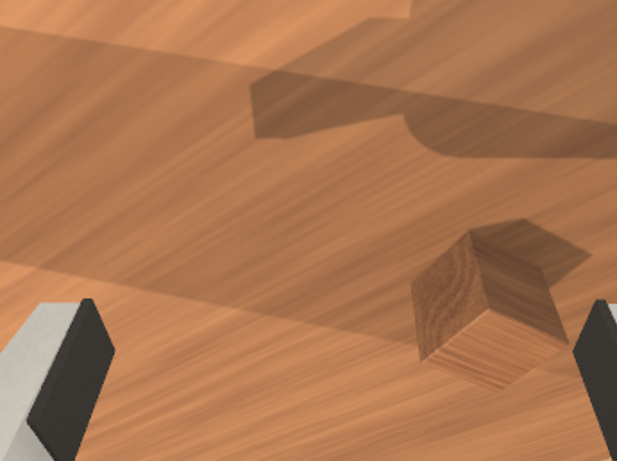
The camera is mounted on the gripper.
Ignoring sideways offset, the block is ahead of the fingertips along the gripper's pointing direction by 28 mm.
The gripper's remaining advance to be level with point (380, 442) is 57 mm.
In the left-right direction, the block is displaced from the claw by 39 mm to the right.
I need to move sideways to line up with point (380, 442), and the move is 16 mm to the right.
